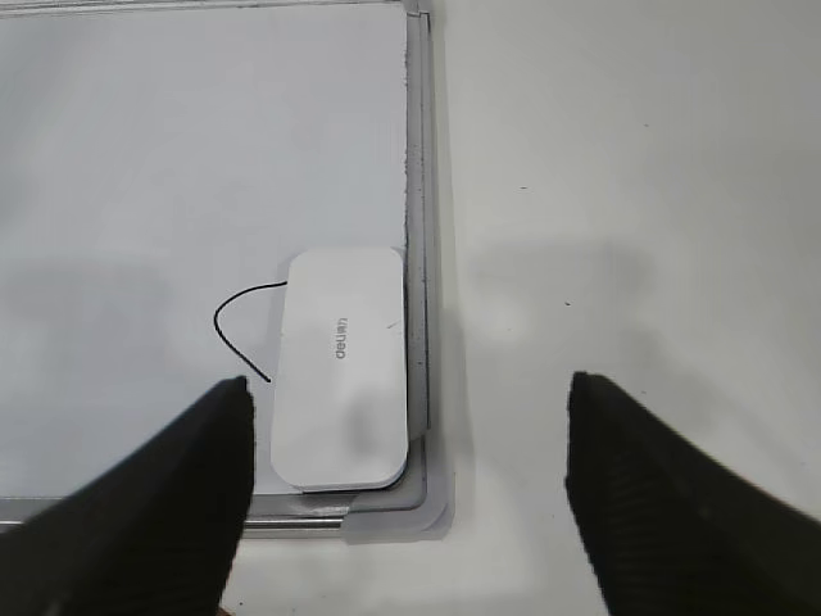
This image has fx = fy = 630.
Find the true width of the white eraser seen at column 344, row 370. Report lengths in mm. 61 millimeters
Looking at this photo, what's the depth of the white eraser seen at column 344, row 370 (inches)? 11.7 inches
